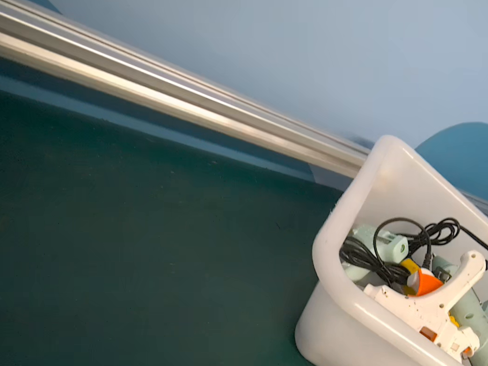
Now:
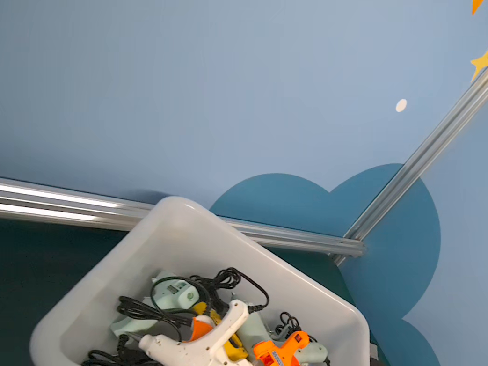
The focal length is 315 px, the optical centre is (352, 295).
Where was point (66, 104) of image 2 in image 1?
[318, 13]
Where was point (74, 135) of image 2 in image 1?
[312, 55]
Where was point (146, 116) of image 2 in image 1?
[382, 33]
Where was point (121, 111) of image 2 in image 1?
[363, 24]
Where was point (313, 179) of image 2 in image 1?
out of view
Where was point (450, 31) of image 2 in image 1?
out of view
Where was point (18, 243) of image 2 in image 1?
[245, 177]
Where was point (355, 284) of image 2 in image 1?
out of view
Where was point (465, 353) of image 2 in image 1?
out of view
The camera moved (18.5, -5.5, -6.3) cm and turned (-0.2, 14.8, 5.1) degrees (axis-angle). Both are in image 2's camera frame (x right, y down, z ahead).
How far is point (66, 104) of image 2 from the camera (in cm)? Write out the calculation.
In image 1: (318, 13)
Lens distortion: small, but non-square pixels can throw off triangulation
Estimated depth ~ 35.2 cm
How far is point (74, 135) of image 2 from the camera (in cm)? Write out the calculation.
In image 1: (312, 55)
Lens distortion: small, but non-square pixels can throw off triangulation
Estimated depth ~ 38.0 cm
